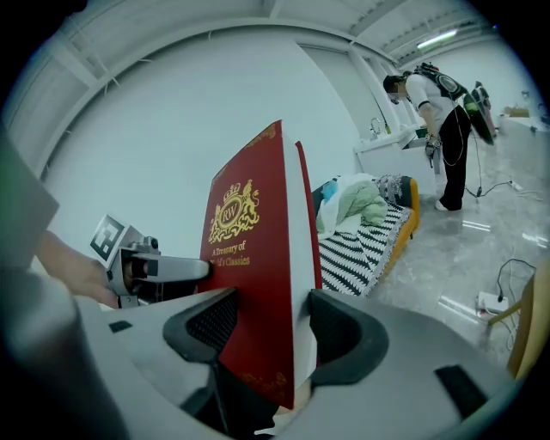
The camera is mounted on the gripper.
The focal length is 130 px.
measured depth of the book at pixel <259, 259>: 4.1 in.
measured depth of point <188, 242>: 31.7 in.
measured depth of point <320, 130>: 41.1 in.
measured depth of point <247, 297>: 4.0 in.
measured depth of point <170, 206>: 29.4 in.
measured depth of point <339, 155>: 44.7 in.
